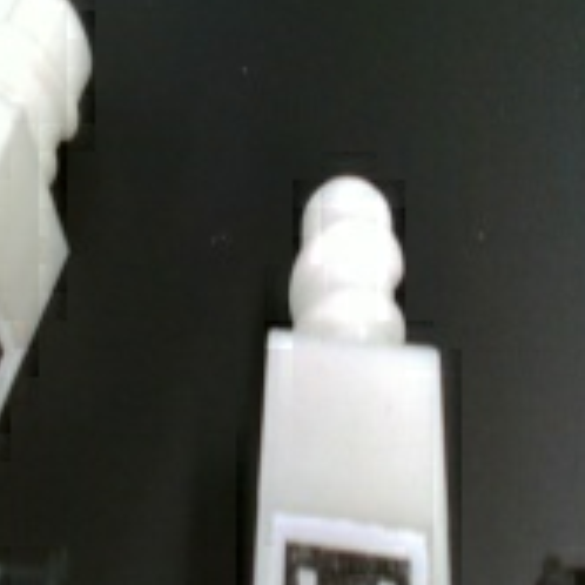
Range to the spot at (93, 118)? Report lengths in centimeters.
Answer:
15.6 cm.
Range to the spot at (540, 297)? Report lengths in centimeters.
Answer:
14.0 cm.
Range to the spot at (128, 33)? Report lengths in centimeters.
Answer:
16.6 cm.
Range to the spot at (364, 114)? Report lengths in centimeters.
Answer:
15.8 cm.
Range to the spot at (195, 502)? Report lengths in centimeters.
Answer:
12.1 cm.
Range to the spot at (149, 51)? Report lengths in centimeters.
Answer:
16.4 cm.
